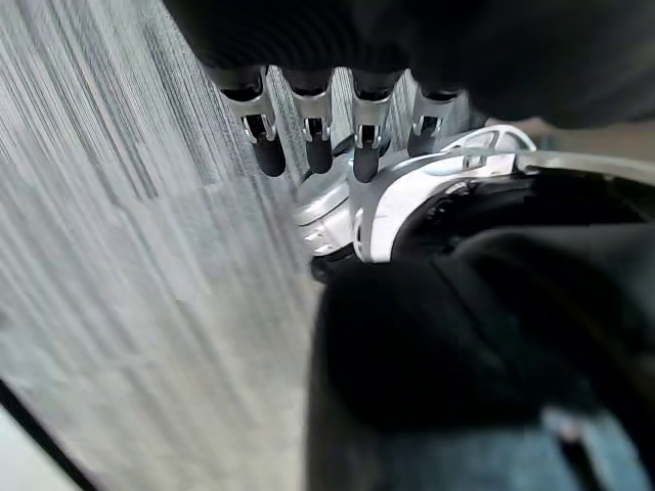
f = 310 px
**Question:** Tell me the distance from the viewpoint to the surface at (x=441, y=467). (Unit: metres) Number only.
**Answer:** 0.062

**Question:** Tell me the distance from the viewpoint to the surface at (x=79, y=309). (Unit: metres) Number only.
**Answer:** 0.758

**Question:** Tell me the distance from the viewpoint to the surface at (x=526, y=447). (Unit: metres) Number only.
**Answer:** 0.063

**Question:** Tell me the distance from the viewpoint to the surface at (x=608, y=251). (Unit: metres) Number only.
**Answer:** 0.076

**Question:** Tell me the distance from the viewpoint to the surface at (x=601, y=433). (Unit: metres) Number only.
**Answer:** 0.063

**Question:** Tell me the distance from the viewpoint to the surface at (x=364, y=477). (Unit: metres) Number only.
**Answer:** 0.060

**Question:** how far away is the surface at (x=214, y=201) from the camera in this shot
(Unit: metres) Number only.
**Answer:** 0.657

